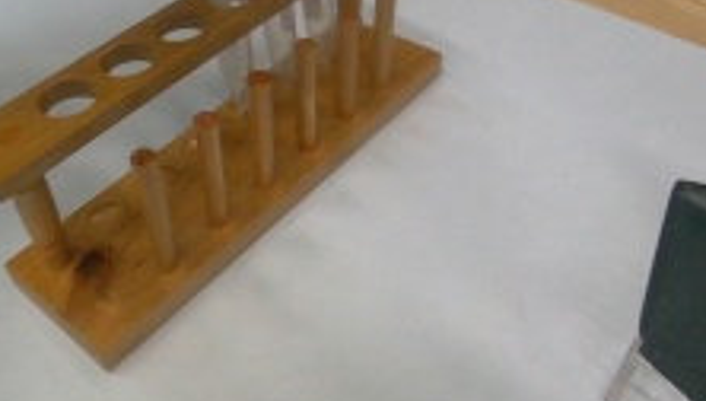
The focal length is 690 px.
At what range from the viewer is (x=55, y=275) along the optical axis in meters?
0.27

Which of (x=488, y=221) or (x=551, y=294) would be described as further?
(x=488, y=221)

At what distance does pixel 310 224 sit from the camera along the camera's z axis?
31.6cm

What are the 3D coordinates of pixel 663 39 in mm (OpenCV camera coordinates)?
(171, -91, 419)

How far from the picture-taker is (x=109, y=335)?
0.25 m

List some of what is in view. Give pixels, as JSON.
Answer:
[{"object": "rack", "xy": [198, 151]}]

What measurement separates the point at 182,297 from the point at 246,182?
62 mm

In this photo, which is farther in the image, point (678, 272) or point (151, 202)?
point (151, 202)

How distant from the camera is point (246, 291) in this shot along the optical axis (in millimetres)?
289

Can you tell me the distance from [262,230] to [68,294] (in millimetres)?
88

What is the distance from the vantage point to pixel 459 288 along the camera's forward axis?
0.969ft

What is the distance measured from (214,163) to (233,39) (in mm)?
54

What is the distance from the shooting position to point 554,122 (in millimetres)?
369

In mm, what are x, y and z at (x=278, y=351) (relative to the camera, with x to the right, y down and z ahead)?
(-30, 58, 270)

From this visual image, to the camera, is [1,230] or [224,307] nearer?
[224,307]

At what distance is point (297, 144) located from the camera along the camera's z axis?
325 millimetres

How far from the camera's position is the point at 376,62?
34.9 centimetres
